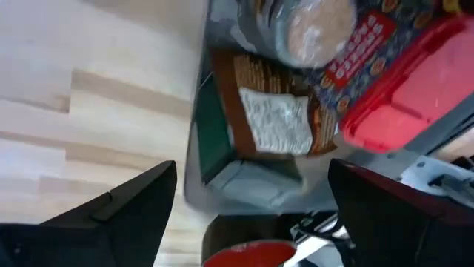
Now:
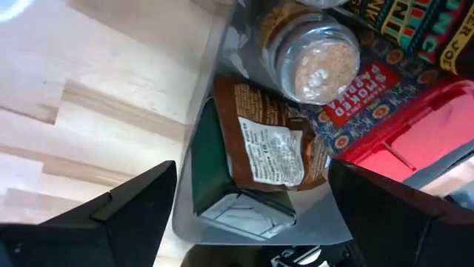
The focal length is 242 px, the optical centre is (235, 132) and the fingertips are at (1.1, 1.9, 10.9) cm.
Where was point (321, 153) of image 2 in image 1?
[329, 121]
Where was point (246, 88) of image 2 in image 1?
[246, 59]
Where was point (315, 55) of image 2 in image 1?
[307, 12]
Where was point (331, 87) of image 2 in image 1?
[327, 45]
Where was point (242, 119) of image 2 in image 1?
[243, 90]
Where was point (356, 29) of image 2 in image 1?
out of view
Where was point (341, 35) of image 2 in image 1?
out of view
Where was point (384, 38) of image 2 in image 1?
out of view
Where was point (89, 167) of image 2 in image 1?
[109, 151]
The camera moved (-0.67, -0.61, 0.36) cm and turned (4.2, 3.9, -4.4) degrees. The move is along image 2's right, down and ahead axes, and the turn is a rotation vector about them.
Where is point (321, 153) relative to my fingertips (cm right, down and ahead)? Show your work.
In image 1: (329, 121)
Lens distortion: small
With the camera's turn undone = (329, 121) rotated by (-4.2, -3.9, 4.4) degrees = (310, 145)
Shift in x = 310 - 321 = -11 px
Pixels from centre = 310 - 235 = 75 px
Depth = (focal length * move right - pixels from centre * move ahead) / shift = (242 * (-0.67) - 75 * 0.36) / (-11) = (-162.14 - 27) / (-11) = -189.14 / (-11) = 17.2 cm
Right of the camera = (x - centre x) * depth / focal length = (321 - 235) * 17.2 / 242 = 6.1 cm
Down from the camera = (y - centre y) * depth / focal length = (153 - 132) * 17.2 / 242 = 1.5 cm
Offset = (right, down, depth) - fingertips = (6.1, 1.5, 17.2) - (1.1, 1.9, 10.9) = (5.0, -0.4, 6.3) cm
Is that point where the fingertips would close? no
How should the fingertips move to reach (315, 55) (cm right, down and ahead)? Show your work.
In image 1: (307, 12)
Lens distortion: small
With the camera's turn undone = (307, 12) rotated by (-4.2, -3.9, 4.4) degrees = (295, 40)
Shift in x = 295 - 315 = -20 px
Pixels from centre = 295 - 235 = 60 px
Depth = (focal length * move right - pixels from centre * move ahead) / shift = (242 * (-0.67) - 60 * 0.36) / (-20) = (-162.14 - 21.6) / (-20) = -183.74 / (-20) = 9.2 cm
Right of the camera = (x - centre x) * depth / focal length = (315 - 235) * 9.2 / 242 = 3.0 cm
Down from the camera = (y - centre y) * depth / focal length = (55 - 132) * 9.2 / 242 = -2.9 cm
Offset = (right, down, depth) - fingertips = (3.0, -2.9, 9.2) - (1.1, 1.9, 10.9) = (1.9, -4.8, -1.7) cm
Is that point where the fingertips would close? no
